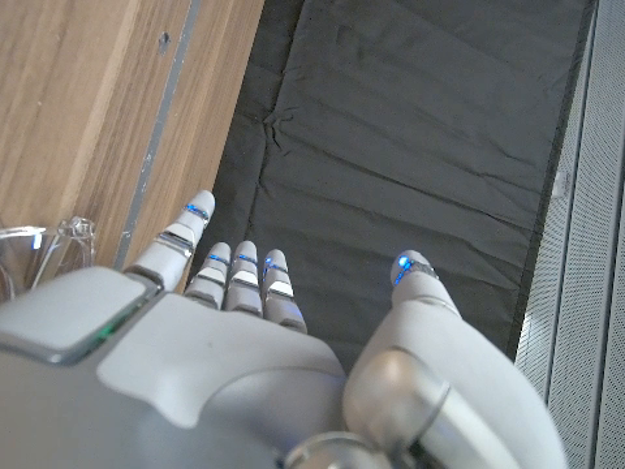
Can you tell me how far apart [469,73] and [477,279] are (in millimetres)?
484

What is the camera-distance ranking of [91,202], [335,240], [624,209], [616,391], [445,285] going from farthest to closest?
[624,209] > [616,391] > [445,285] > [335,240] > [91,202]

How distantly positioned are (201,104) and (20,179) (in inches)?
11.09

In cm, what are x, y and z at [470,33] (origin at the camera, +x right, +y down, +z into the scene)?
(40.0, -47.2, 76.2)

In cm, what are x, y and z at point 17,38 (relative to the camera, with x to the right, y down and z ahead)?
(-12.4, -7.6, 11.9)

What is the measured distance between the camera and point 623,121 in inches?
51.25

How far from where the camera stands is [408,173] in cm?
70.6

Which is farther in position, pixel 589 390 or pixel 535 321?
pixel 535 321

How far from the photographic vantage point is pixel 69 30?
0.14 m

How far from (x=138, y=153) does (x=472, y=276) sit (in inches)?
30.27

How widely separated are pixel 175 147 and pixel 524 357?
1767 millimetres

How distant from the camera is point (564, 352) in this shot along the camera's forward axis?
1305 mm

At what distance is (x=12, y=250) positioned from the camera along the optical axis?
0.13 m

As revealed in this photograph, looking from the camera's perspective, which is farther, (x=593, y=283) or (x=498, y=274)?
(x=593, y=283)

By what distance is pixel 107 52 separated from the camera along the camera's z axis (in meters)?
0.18

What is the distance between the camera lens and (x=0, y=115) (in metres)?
0.12

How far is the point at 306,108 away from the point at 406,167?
0.887ft

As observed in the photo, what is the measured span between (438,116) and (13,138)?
79.1cm

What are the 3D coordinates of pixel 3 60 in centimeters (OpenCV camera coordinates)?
(-12.6, -6.5, 11.5)

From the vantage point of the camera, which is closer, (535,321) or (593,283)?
(593,283)

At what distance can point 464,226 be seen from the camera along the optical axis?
29.34 inches

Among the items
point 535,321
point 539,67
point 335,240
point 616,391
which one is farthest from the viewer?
point 535,321

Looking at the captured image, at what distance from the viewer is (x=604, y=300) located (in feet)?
4.00
